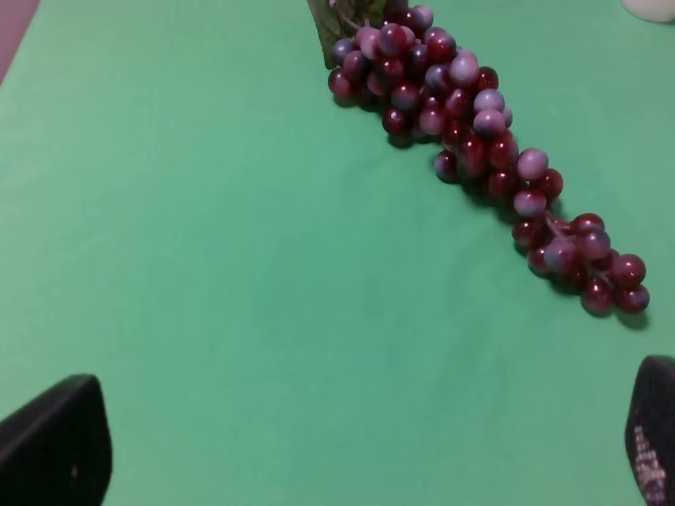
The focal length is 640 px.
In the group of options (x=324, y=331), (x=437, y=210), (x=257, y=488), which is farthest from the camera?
(x=437, y=210)

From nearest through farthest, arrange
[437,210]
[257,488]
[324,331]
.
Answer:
[257,488] → [324,331] → [437,210]

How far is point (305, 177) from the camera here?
0.43 m

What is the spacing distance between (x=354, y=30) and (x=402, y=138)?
85mm

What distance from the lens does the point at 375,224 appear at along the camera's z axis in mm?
411

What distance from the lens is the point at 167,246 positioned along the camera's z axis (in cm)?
39.6

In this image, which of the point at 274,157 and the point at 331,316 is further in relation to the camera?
the point at 274,157

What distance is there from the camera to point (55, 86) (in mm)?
455

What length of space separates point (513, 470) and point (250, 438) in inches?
5.48

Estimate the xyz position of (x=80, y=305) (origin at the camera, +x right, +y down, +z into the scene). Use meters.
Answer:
(-0.148, 0.032, 0.374)

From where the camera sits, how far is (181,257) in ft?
1.29

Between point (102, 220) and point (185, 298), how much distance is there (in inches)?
3.05

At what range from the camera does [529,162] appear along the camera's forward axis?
0.39m

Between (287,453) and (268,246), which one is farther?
(268,246)

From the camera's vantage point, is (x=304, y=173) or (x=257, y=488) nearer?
(x=257, y=488)

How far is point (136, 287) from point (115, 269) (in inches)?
0.72

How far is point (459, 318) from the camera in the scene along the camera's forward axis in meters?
0.38

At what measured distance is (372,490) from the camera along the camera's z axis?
33.1cm

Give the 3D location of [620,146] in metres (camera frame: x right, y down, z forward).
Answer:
(0.199, -0.073, 0.453)

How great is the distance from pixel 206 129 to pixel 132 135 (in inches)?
1.94

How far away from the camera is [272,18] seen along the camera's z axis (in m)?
0.50

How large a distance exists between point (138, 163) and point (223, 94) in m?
0.08

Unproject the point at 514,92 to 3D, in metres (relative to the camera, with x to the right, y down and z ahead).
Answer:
(0.130, -0.115, 0.473)
